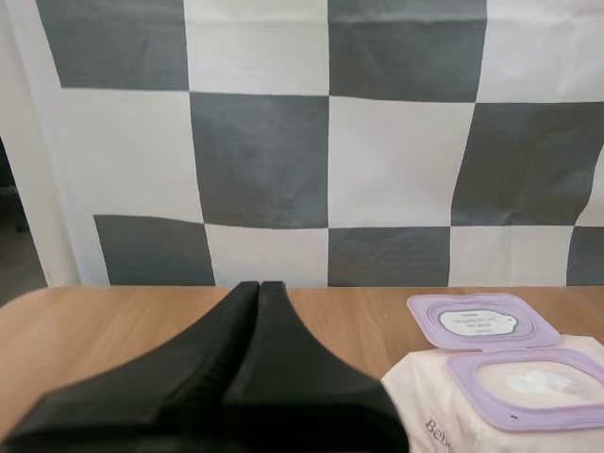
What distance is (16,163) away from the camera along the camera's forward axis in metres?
0.43

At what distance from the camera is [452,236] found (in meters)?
0.46

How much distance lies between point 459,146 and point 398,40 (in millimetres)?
134

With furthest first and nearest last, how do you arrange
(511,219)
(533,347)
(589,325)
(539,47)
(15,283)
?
1. (15,283)
2. (511,219)
3. (589,325)
4. (539,47)
5. (533,347)

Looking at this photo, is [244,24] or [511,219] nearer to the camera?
[244,24]

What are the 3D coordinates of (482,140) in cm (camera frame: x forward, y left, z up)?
(40.7, -19.4, 9.5)

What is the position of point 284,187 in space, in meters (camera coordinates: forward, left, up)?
(0.441, 0.029, 0.045)

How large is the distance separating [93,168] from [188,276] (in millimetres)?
177

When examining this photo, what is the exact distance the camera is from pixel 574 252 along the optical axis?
46.5 cm

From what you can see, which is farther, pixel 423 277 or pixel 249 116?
pixel 423 277

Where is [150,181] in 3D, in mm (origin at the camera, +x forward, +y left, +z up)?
(441, 191, 52)

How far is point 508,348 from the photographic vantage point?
0.885ft

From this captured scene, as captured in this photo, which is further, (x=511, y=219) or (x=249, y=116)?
(x=511, y=219)

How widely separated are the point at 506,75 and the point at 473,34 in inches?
2.16

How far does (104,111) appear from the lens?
0.41 metres

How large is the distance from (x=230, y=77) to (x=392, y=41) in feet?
0.57

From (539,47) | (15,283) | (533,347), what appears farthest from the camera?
(15,283)

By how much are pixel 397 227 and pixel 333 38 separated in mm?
230

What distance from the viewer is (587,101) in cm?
38.2

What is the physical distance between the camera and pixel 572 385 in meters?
0.22

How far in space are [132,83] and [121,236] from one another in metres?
0.19

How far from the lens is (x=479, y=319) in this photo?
0.998 ft

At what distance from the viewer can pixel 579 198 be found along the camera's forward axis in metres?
0.44
